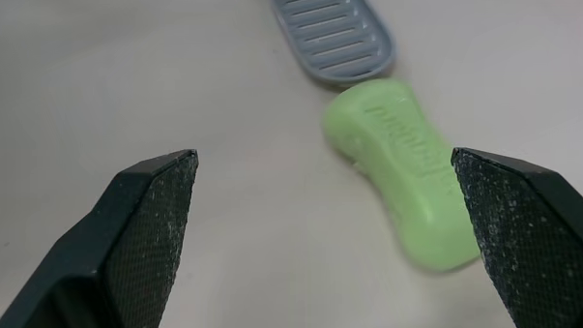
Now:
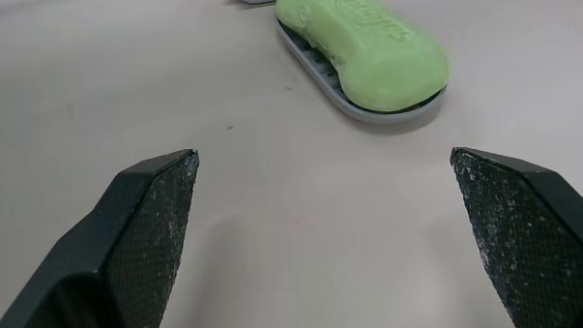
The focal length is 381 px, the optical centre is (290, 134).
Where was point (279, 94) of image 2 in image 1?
[264, 52]
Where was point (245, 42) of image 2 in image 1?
[244, 4]
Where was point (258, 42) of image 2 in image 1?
[255, 5]
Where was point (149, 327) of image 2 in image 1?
on the gripper
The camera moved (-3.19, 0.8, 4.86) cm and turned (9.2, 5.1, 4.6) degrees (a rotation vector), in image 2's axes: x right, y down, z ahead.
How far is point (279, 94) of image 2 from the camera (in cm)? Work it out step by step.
Same point in image 1: (264, 52)
Lens distortion: small
With the camera's turn undone = (264, 52) rotated by (-9.2, -5.1, -4.6) degrees = (226, 118)
Shift in x = 226 - 279 = -53 px
Pixels from centre = 226 - 290 = -64 px
Depth = (focal length × move right - pixels from centre × move ahead) / shift = (381 × (-3.19) - (-64) × 4.86) / (-53) = (-1215.39 - (-311.04)) / (-53) = -904.35 / (-53) = 17.1 cm
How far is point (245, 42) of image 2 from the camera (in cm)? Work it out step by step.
Same point in image 1: (244, 4)
Lens distortion: small
With the camera's turn undone = (244, 4) rotated by (-9.2, -5.1, -4.6) degrees = (204, 73)
Shift in x = 204 - 245 = -41 px
Pixels from centre = 204 - 290 = -86 px
Depth = (focal length × move right - pixels from centre × move ahead) / shift = (381 × (-3.19) - (-86) × 4.86) / (-41) = (-1215.39 - (-417.96)) / (-41) = -797.43 / (-41) = 19.4 cm
